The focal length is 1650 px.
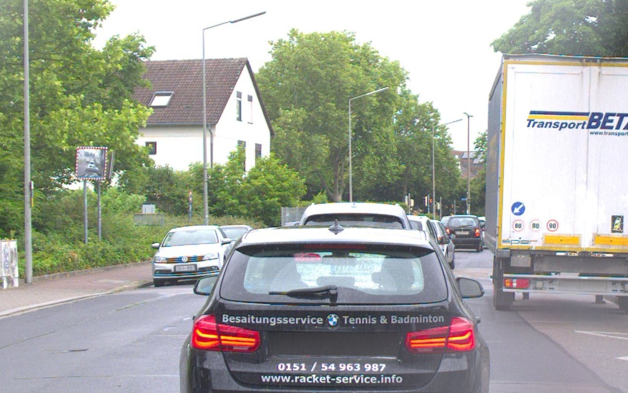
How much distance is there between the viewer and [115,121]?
162ft

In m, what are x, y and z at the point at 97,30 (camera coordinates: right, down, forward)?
(-6.24, -4.75, 47.71)

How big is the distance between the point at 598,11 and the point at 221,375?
45611mm

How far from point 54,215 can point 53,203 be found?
0.30 metres

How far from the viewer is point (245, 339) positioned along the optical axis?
8.68 m

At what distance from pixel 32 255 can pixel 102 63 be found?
1325 cm

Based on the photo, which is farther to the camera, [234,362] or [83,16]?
[83,16]

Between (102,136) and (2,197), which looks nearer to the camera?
(2,197)

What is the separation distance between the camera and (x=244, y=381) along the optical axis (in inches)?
337

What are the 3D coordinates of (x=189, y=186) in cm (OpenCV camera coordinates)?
(-597, -48, 7914)

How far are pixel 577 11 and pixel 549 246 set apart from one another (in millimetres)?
30453

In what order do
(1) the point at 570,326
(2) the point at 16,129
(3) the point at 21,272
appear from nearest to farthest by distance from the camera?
(1) the point at 570,326 < (3) the point at 21,272 < (2) the point at 16,129

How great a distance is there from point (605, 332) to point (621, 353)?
3127mm

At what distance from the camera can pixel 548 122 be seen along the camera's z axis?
23629mm

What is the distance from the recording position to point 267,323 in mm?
8638

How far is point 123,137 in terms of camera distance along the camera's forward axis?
47516 mm

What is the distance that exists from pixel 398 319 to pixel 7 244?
27.7 m

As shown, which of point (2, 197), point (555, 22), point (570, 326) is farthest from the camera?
point (555, 22)

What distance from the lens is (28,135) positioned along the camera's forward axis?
47.1 meters

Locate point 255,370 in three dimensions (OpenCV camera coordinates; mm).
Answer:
(-305, 903, 8647)

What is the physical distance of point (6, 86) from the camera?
46626 mm

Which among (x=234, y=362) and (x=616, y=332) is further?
(x=616, y=332)

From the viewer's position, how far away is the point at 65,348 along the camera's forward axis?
63.1ft
